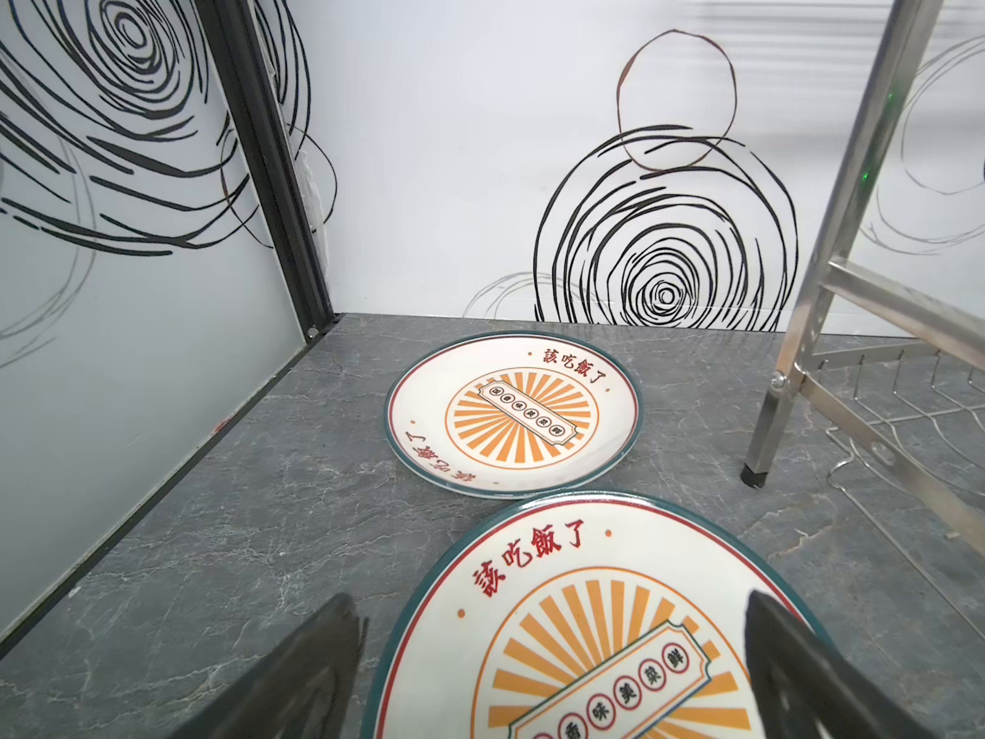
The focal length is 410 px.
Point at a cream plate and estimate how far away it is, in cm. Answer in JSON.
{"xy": [514, 411], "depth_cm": 33.8}
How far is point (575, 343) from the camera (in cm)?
39.9
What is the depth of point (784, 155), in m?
0.441
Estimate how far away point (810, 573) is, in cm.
23.9
